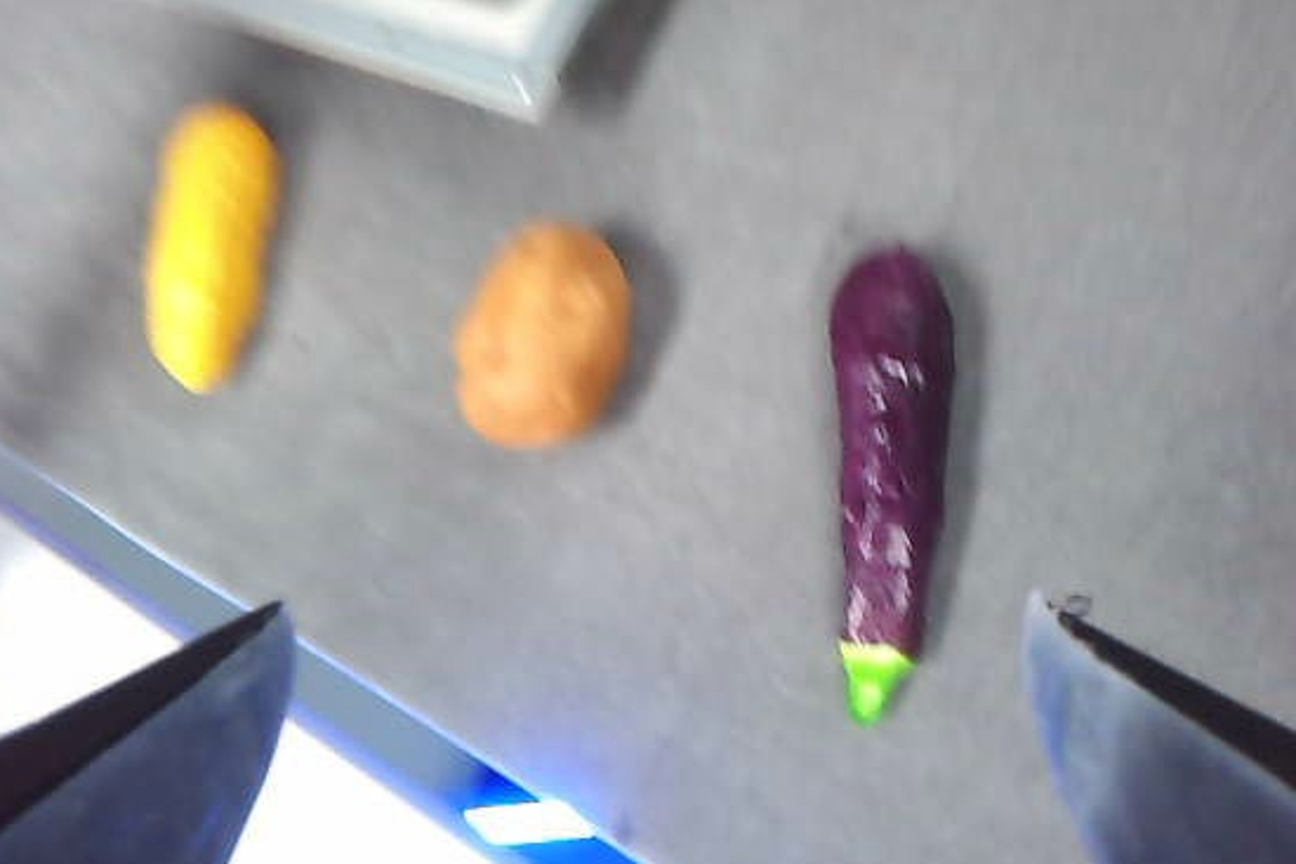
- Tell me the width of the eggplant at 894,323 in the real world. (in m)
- 0.035 metres or so.
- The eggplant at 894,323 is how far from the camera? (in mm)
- 368 millimetres or so.
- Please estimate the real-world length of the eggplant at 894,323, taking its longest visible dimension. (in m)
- That's around 0.152 metres.
